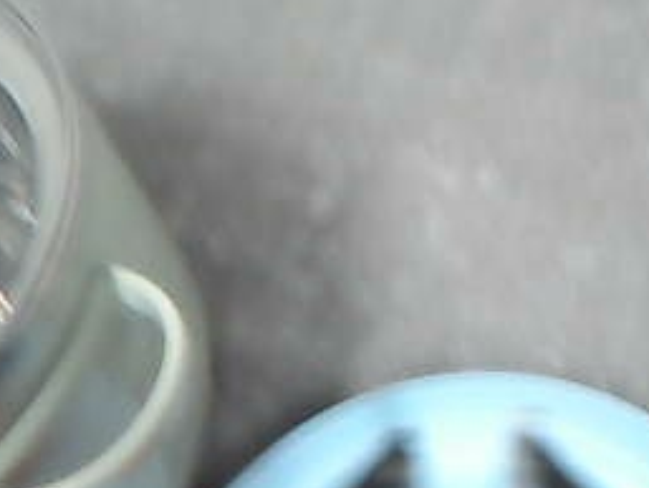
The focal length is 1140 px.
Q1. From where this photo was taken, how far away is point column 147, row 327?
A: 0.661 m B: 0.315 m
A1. B

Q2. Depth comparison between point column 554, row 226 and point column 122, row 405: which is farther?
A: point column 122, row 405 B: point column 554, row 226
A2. B

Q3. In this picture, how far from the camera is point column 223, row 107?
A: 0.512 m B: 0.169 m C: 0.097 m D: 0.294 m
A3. A

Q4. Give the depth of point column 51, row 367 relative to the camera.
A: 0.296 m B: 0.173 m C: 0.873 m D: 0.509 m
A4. A

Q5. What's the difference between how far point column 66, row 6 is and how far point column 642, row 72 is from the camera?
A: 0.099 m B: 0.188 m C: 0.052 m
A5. A

